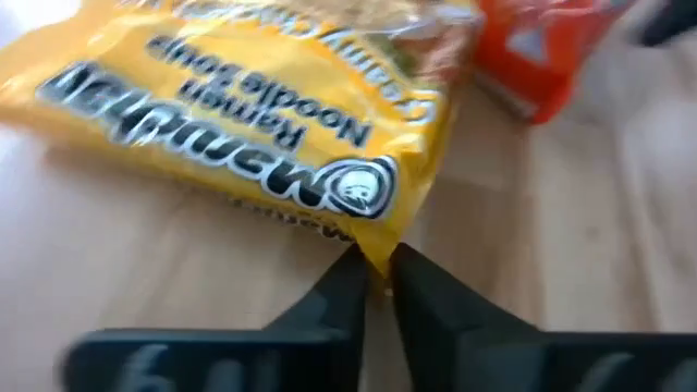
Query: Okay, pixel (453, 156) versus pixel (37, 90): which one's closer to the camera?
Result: Pixel (37, 90)
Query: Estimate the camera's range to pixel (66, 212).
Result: 10.3 cm
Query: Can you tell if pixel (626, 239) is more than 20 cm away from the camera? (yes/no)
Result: No
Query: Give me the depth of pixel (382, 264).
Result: 9.7 cm
